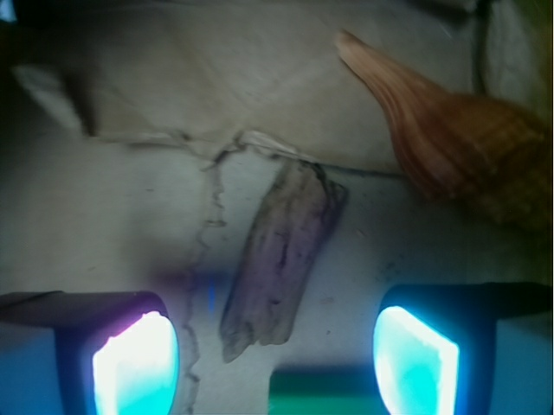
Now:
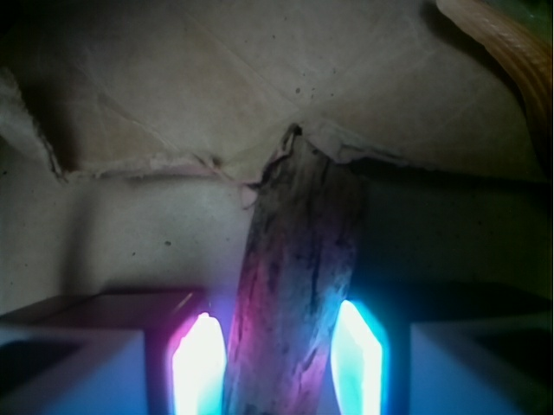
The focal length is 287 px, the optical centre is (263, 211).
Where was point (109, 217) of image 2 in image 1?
[113, 169]
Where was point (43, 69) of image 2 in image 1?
[74, 64]
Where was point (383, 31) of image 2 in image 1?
[314, 54]
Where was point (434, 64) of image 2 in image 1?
[345, 81]
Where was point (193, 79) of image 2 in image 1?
[176, 79]
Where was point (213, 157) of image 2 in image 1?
[184, 135]
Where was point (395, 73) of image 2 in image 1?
[315, 86]
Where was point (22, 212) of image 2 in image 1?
[54, 161]
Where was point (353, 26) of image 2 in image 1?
[292, 48]
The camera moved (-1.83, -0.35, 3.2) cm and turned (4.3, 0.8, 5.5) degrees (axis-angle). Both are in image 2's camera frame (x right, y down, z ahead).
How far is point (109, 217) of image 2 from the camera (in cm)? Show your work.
In image 1: (113, 169)
Lens distortion: small
With the camera's turn undone = (113, 169) rotated by (-4.3, -0.8, -5.5) degrees = (107, 205)
Shift in y = 205 − 217 = -12 px
Pixels from centre = 205 − 211 = -6 px
Depth = (focal length × move down − pixels from centre × move ahead) / shift = (287 × (-0.35) − (-6) × 3.2) / (-12) = (-100.45 − (-19.2)) / (-12) = -81.25 / (-12) = 6.8 cm
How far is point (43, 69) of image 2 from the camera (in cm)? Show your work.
In image 1: (74, 64)
Lens distortion: too large to triangulate
Depth ≈ 6.2 cm
